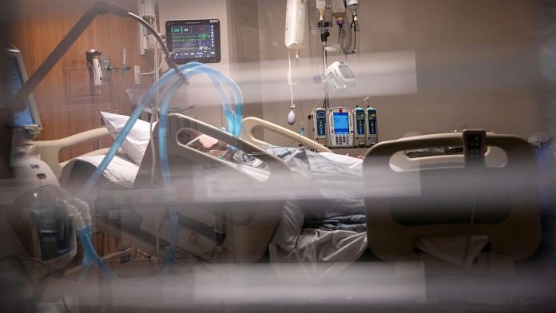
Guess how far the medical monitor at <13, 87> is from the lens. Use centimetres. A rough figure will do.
Estimated at 254 centimetres.

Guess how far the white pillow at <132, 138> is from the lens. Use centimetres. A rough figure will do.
Estimated at 303 centimetres.

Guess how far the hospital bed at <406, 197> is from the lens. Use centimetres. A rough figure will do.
Estimated at 235 centimetres.

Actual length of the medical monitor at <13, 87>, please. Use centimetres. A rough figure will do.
About 36 centimetres.

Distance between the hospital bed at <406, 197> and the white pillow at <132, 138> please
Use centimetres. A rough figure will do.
Around 132 centimetres.

